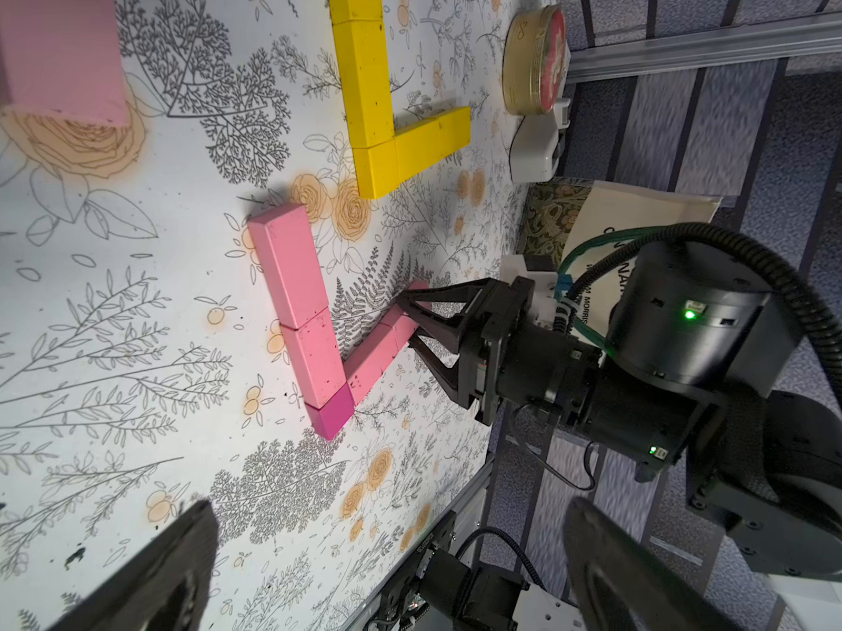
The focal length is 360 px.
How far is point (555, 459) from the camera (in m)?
0.692
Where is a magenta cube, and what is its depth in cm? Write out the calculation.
Location: (333, 417)
Endpoints: (312, 425), (354, 403)
Apparent size = sqrt((354 - 312)**2 + (425 - 403)**2) = 47 px
Physical size ~ 3.3 cm
Depth = focal length * physical size / apparent size = 360 * 3.3 / 47 = 25.3 cm
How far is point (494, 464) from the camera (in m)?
0.760
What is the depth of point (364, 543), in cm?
36.0
